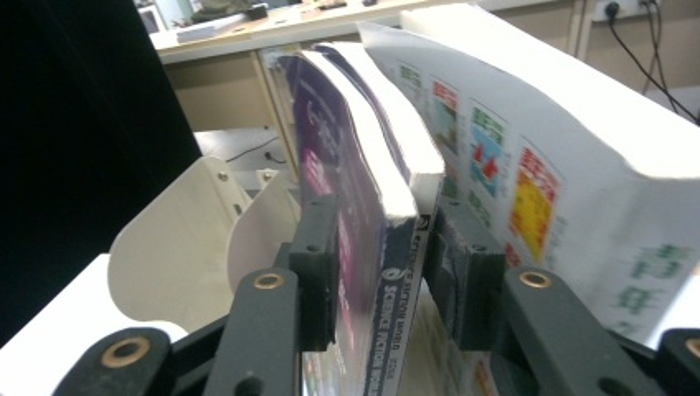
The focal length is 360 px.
<question>Distance between the spot at (x=17, y=279) and the rack @ (x=190, y=240) please</question>
<answer>approx. 116.2 cm</answer>
<question>Camera-to-spot at (x=225, y=33) range?</question>
<answer>approx. 153.1 cm</answer>
<question>Guess how far the spot at (x=17, y=279) is from the lens.</question>
<answer>approx. 106.5 cm</answer>
<question>How far off is the spot at (x=623, y=40) from the spot at (x=621, y=208)?</question>
<answer>approx. 152.7 cm</answer>
<question>What's the camera depth reading for the rack @ (x=190, y=240)?</question>
<answer>approx. 30.8 cm</answer>
<question>Need depth of the spot at (x=491, y=284) from the camera.</question>
<answer>approx. 7.4 cm</answer>
<question>distance camera the spot at (x=572, y=132)</question>
<answer>approx. 7.8 cm</answer>
